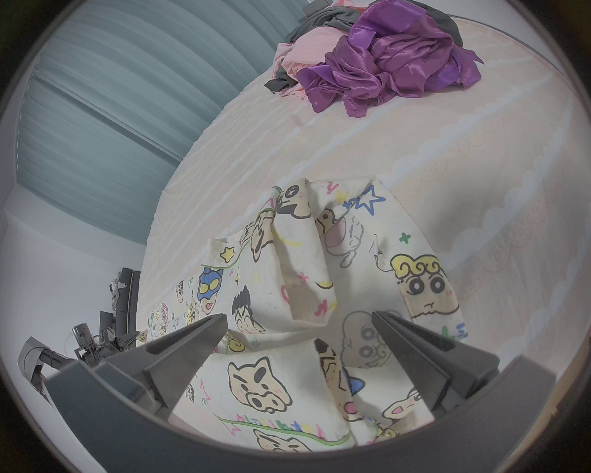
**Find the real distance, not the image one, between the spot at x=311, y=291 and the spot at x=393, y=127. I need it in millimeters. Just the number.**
171

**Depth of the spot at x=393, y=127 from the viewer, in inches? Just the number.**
4.9

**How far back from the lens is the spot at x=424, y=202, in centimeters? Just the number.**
9.3

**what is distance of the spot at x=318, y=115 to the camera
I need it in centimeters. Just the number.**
19.9

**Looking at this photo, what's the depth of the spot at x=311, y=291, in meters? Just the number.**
0.093

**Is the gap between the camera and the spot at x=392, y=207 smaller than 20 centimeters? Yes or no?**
yes

